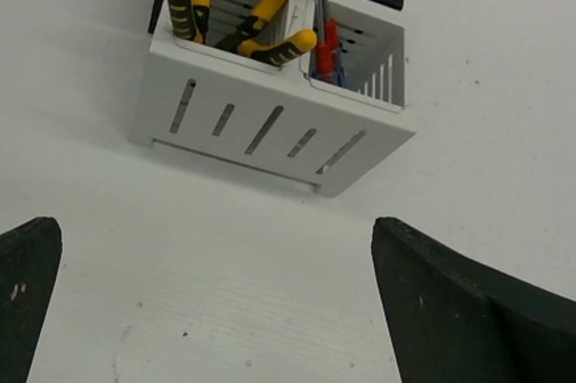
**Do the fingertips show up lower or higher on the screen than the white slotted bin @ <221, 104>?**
lower

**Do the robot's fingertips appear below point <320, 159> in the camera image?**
yes

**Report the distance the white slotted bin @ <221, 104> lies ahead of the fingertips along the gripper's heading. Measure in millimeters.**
178

